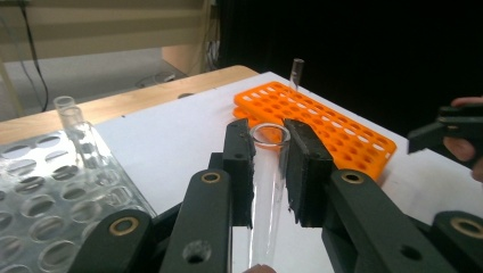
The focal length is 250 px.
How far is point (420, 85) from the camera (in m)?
0.913
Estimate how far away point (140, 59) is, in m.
2.198
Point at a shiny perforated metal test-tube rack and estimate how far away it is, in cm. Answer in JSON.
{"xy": [59, 196], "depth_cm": 18.5}
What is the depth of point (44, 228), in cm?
16.4
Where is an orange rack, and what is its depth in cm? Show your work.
Pixel: (361, 149)
Edges: (240, 93), (386, 161)
Size in the image = √((386 − 240)² + (161 − 93)²) = 161 px
Actual size ≈ 24.5 cm
Depth = focal length × actual size ÷ size in the image = 250 × 24.5 ÷ 161 = 38.0 cm
